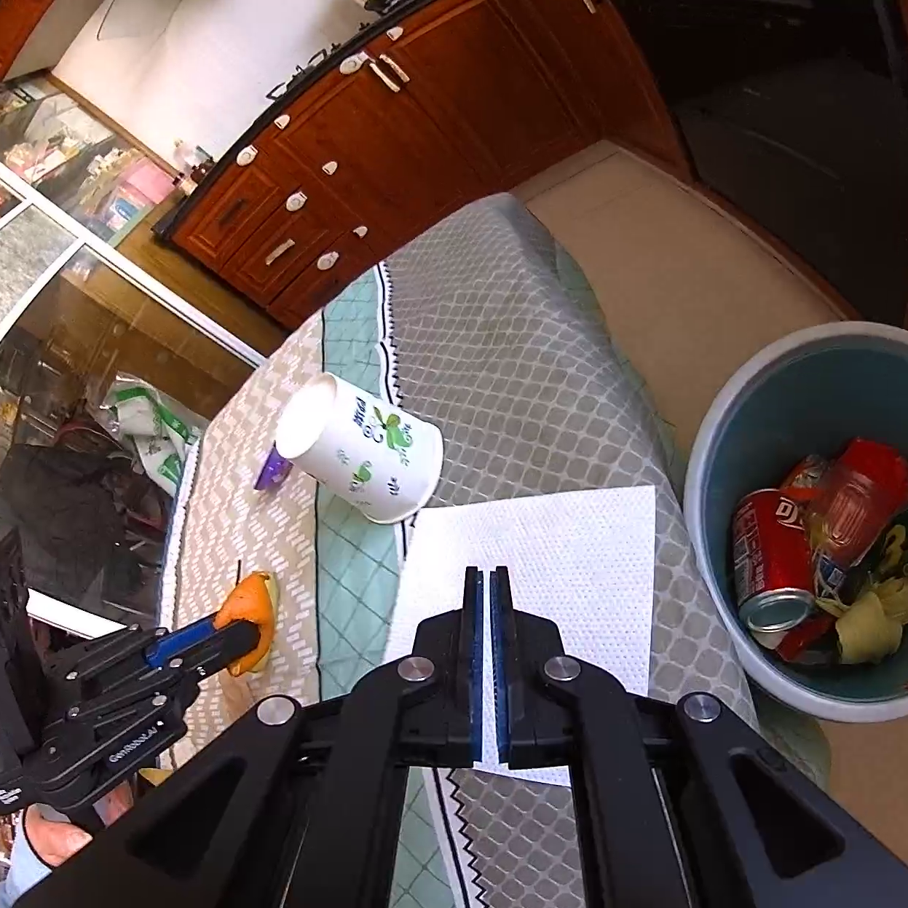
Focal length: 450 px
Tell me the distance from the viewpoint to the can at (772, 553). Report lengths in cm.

about 25.1 cm

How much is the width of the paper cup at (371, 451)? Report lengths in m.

about 0.058 m

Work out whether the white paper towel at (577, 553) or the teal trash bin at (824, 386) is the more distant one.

the teal trash bin

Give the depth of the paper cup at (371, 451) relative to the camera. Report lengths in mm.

about 233 mm

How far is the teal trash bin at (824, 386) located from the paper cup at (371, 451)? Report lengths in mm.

about 305 mm

